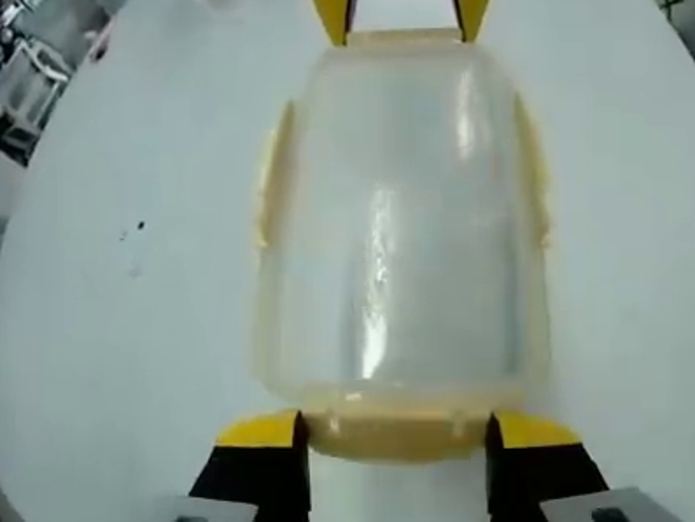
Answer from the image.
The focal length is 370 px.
Taking depth into account, the white round table at (109, 342) and the end latch at (396, 437) are 345 mm apart.
Seen from the camera, the white round table at (109, 342) lies further off than the end latch at (396, 437) by about 218 mm.
The depth of the point at (620, 293) is 192 mm.
The scene depth at the point at (331, 144) is 214 mm.
